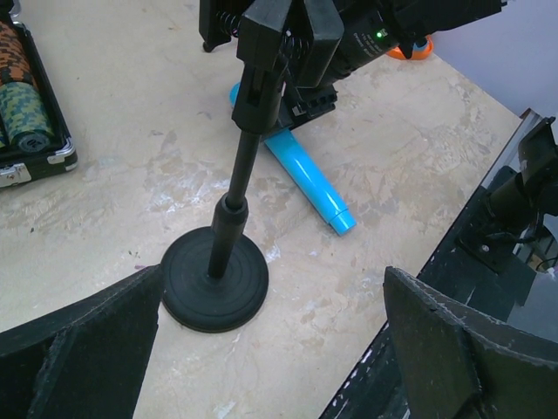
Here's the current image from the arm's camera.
Pixel (126,100) is how far from the camera? around 47.6 cm
What distance separates pixel (420,93) from the camera? around 64.0 cm
Roughly how far is pixel (507,63) from pixel (420,93) in the actual scene? around 19.2 cm
How much further from the lens than pixel (158,204) is pixel (507,63)? around 26.0 cm
Pixel (464,307) and pixel (11,232): which one is nearer to the camera? pixel (464,307)
Find the distance between pixel (379,27) and the camera. around 32.8 cm
Measure the straight-line distance from pixel (11,232) to pixel (158,204). around 13.5 cm
